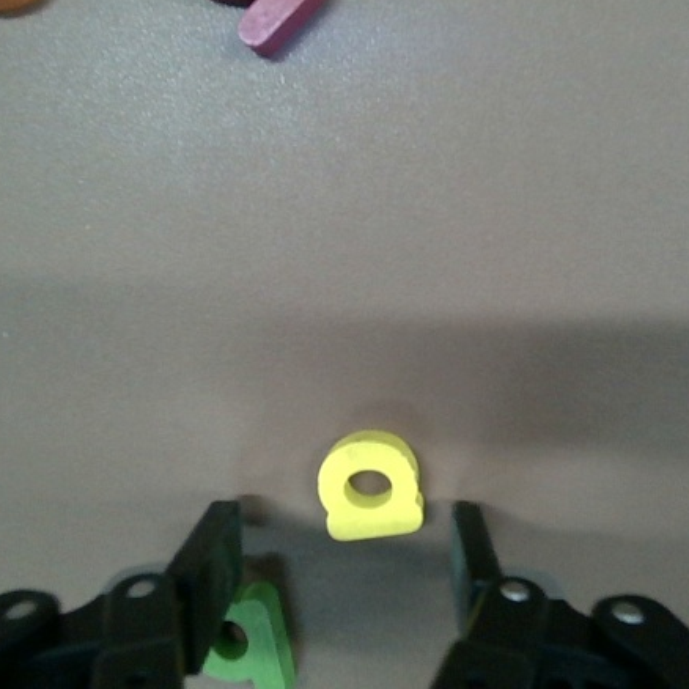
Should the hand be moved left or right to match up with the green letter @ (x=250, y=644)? left
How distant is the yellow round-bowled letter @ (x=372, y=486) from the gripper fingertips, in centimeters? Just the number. 1.8
